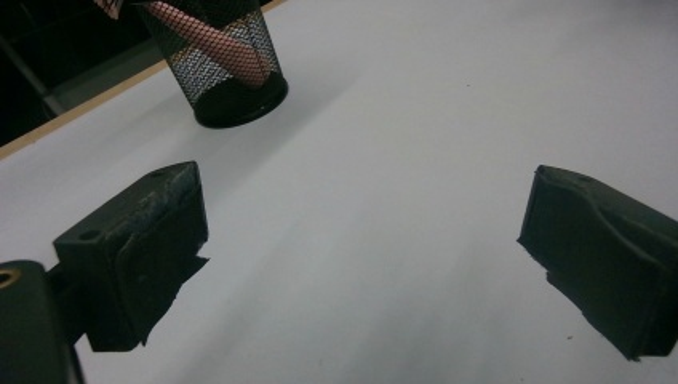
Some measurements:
The range from the camera to the spot at pixel x=199, y=76 is 254mm.
Seen from the camera, the spot at pixel x=654, y=191 lies at a depth of 153mm.
Taking depth into account, the spot at pixel x=147, y=111 and the spot at pixel x=191, y=255 are 305mm apart.
Along the camera's viewing axis, the spot at pixel x=227, y=40 is 238mm out.
From the lens, the spot at pixel x=87, y=21 is about 1400mm away.
The spot at pixel x=72, y=240 lies at roughly 60mm from the camera.
